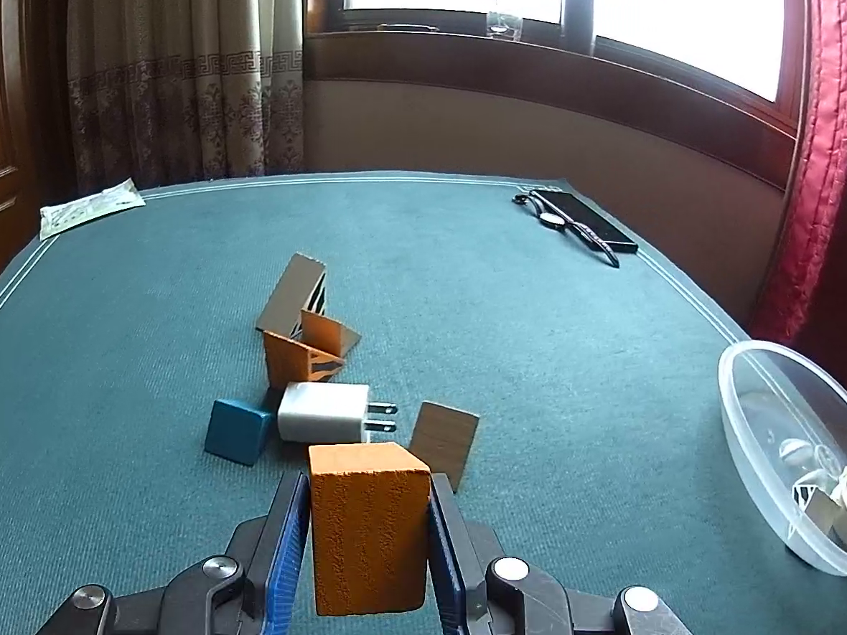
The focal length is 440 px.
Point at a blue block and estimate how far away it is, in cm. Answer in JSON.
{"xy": [239, 427], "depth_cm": 21.3}
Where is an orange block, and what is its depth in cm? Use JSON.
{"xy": [370, 489], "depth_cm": 9.9}
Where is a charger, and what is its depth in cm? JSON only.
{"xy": [319, 412], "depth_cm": 21.1}
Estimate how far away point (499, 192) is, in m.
0.541
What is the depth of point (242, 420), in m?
0.213
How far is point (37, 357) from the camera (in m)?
0.265
